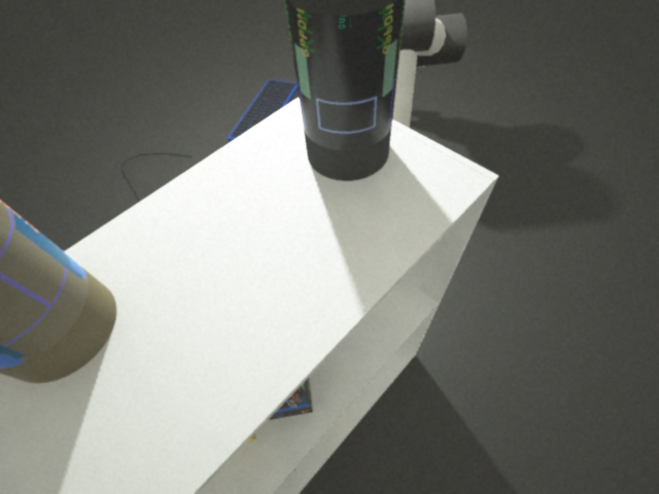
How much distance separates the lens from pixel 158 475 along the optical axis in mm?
239

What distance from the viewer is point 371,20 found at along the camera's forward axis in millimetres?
246

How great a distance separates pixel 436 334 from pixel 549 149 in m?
0.75

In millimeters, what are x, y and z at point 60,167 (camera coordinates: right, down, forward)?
(-920, -273, 1262)

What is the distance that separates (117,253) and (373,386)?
0.63 metres

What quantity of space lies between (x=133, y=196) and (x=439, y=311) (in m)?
0.98

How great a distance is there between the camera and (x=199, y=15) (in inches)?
70.93

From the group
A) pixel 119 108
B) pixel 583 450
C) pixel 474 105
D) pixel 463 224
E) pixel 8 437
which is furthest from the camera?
pixel 119 108

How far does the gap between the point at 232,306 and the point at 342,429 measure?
578 mm

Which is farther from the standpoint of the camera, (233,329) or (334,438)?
(334,438)

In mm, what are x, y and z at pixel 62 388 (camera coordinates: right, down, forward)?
(-198, 105, 273)

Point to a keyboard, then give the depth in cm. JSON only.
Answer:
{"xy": [265, 105], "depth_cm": 135.9}

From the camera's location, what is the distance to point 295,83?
142.2cm

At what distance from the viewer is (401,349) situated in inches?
33.44

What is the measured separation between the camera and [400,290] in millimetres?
616

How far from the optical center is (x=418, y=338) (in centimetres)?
75.3

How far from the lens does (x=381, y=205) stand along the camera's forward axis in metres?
0.35

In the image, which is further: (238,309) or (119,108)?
(119,108)
